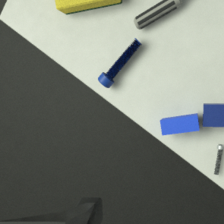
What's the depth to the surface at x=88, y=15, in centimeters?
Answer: 46.4 cm.
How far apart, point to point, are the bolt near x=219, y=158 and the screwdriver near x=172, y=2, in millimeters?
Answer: 245 mm.
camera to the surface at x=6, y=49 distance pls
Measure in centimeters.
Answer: 141.1 cm.
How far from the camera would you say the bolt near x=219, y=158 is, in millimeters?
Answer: 404 mm.
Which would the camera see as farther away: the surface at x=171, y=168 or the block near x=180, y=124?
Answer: The surface at x=171, y=168.
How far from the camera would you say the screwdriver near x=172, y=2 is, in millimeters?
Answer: 401 mm.
